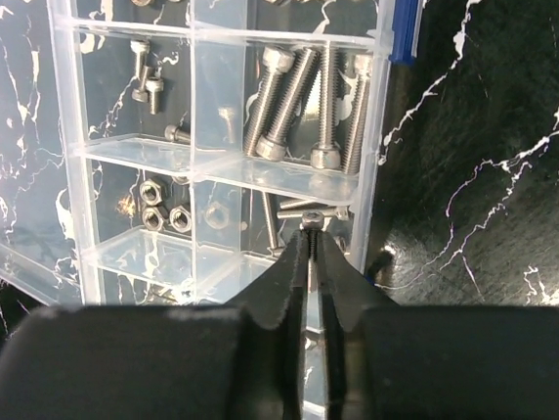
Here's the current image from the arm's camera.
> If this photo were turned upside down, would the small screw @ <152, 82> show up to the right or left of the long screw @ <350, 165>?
Right
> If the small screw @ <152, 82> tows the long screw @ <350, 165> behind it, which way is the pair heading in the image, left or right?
Left
